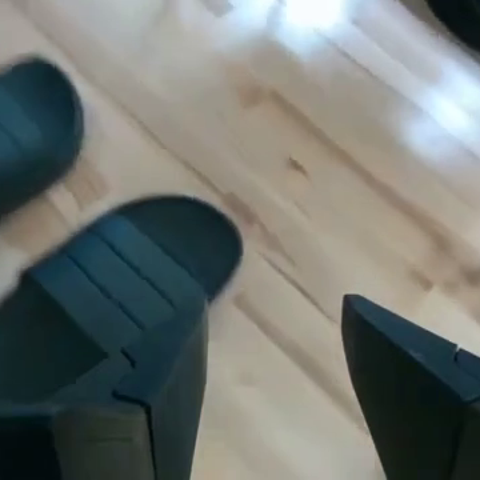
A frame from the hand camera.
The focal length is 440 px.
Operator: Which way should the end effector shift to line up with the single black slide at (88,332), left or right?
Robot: Left
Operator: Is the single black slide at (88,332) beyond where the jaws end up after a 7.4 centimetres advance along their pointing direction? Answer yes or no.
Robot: Yes
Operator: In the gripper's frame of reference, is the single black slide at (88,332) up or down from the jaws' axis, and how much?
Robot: Down by 8.8 centimetres
